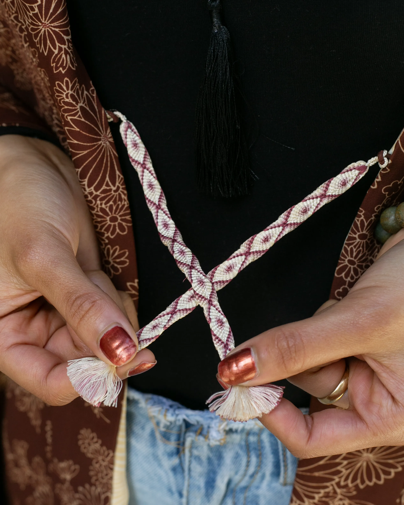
Q: wondering how long the frayed tassel end seen at (x=245, y=402) is
No need to be exact.
A: Roughly 3 cm.
Q: Can you measure the gold ring on finger seen at (x=337, y=390) to the cream and maroon woven cord seen at (x=214, y=278)? No need to be exact.
A: Roughly 8 cm.
Q: Let me know the depth of the frayed tassel end seen at (x=245, y=402). No need to be exact.
A: Roughly 23 cm.
